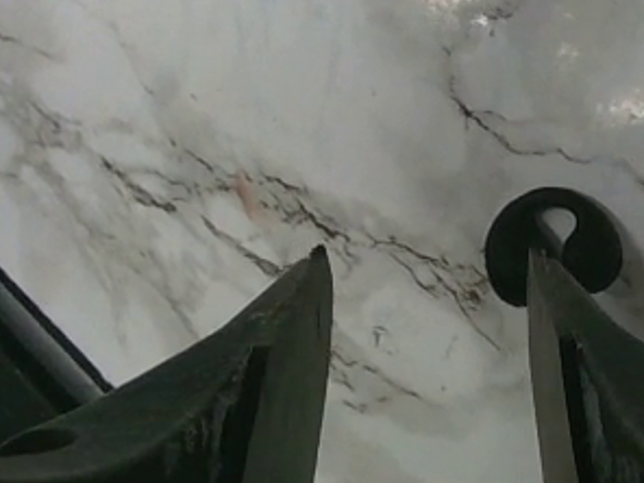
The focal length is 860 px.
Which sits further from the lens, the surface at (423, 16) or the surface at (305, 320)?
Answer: The surface at (423, 16)
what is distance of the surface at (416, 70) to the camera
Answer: Around 7.1 inches
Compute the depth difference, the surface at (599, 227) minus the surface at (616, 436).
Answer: Around 3.4 inches
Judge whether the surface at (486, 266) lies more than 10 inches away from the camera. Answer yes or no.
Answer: No
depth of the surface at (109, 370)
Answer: Around 11.1 inches
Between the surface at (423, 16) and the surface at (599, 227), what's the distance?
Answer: Around 2.3 inches
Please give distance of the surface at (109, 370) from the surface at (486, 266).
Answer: Around 5.7 inches
